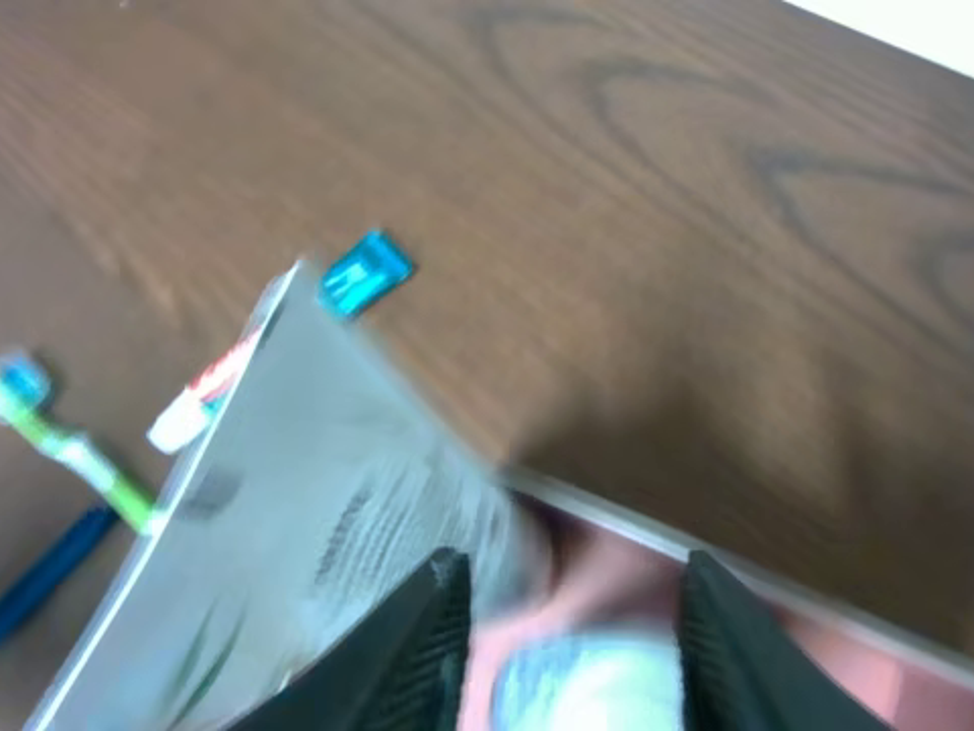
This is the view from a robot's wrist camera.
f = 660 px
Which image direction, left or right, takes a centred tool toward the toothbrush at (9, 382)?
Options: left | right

left

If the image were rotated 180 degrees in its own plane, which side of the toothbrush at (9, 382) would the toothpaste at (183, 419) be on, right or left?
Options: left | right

left

